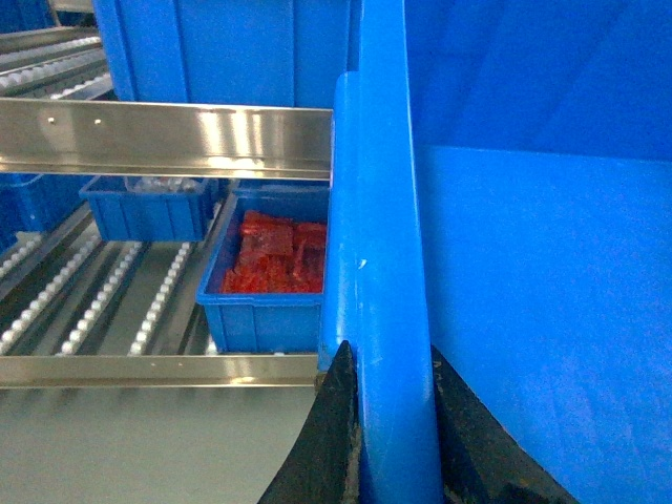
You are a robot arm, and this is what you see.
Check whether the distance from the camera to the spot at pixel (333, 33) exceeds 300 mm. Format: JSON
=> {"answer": true}
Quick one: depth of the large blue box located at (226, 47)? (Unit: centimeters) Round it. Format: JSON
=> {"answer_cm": 50}
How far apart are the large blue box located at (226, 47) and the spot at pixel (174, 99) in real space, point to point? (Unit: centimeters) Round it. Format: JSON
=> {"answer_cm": 10}
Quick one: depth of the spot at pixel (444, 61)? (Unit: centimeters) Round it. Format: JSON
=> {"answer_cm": 25}
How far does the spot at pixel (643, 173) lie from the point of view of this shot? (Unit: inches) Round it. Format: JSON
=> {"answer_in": 12}
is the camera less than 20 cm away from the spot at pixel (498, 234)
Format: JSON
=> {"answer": false}
